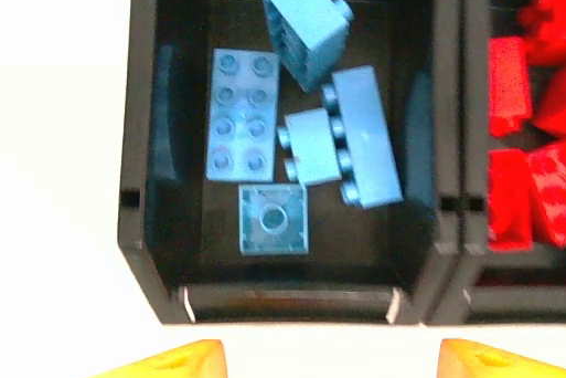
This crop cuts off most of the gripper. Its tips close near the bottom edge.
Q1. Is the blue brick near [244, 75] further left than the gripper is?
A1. yes

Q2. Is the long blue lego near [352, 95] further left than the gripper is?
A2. no

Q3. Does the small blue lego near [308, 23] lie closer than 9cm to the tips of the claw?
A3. no

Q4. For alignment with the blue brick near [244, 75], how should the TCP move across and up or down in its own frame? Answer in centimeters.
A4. You'd move 4.1cm left and 3.4cm up.

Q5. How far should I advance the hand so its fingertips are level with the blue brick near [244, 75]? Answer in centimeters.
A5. About 14.8cm.

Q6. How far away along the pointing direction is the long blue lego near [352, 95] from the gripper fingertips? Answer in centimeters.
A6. About 13.4cm, forward only.

